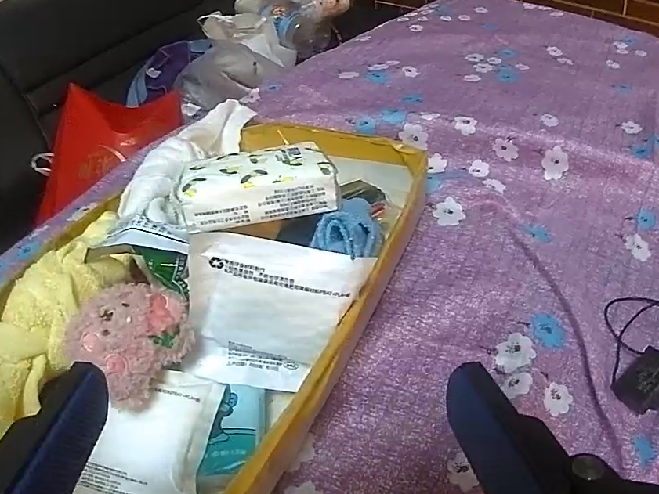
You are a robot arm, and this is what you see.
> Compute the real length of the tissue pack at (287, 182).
7.6 centimetres
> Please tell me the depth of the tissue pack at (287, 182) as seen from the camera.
22.2 centimetres
